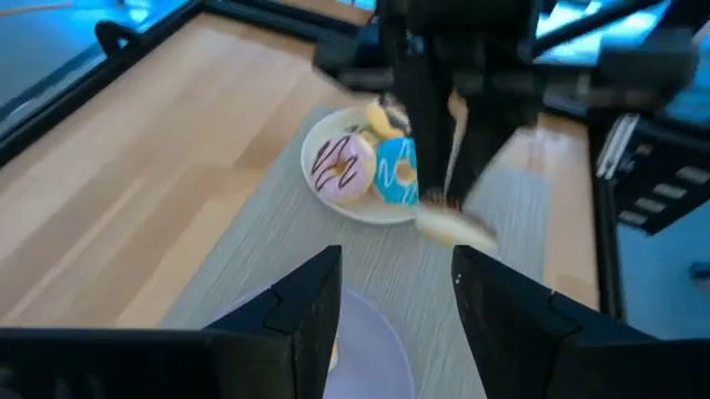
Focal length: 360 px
The pink donut @ x=341, y=167 is positioned to the gripper's left.
The remaining forward travel before the fingers are even with the pink donut @ x=341, y=167 is 322 mm.
